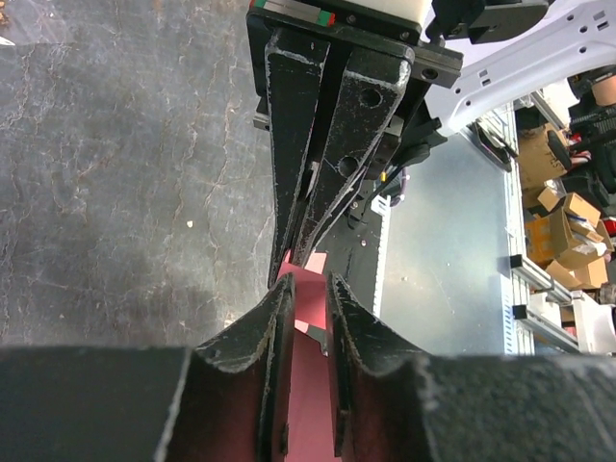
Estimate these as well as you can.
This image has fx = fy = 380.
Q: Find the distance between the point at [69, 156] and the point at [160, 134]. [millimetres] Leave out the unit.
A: 88
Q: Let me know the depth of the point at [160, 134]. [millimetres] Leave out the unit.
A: 387
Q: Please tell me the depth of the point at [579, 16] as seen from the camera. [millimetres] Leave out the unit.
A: 358
